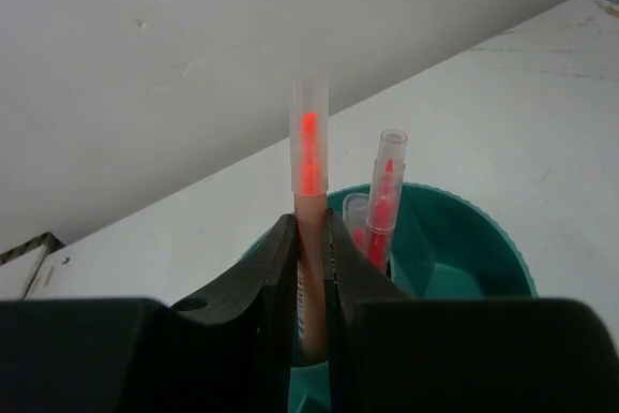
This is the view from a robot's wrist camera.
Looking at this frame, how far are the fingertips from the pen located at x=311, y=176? 21 millimetres.
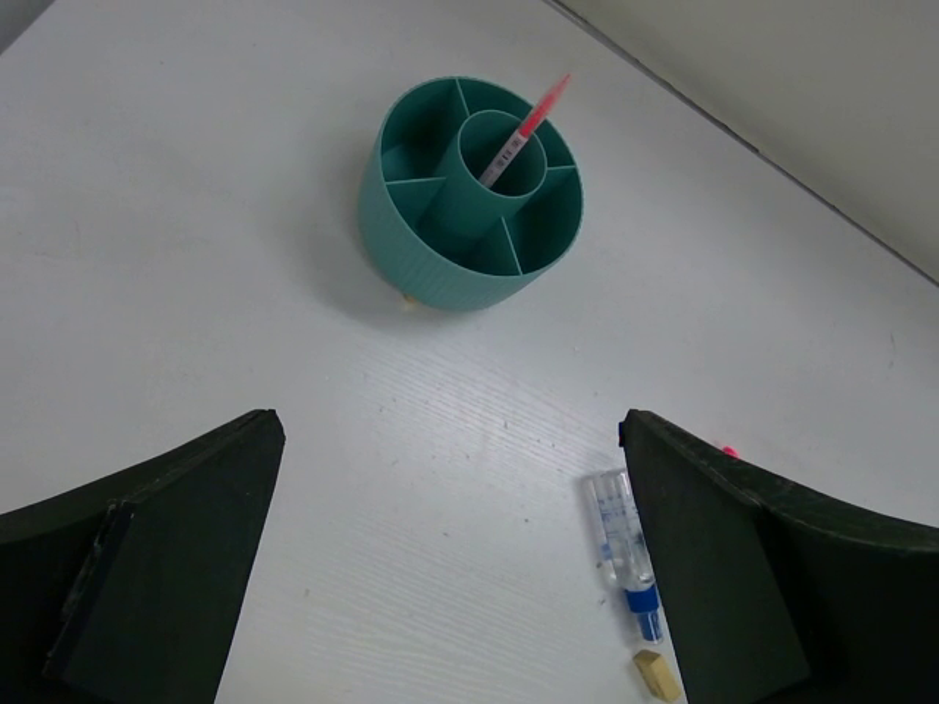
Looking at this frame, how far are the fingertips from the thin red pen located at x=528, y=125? 273 millimetres.
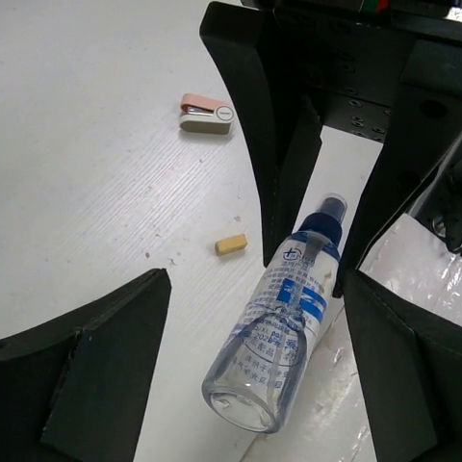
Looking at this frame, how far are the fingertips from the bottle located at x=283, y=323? 23 millimetres.
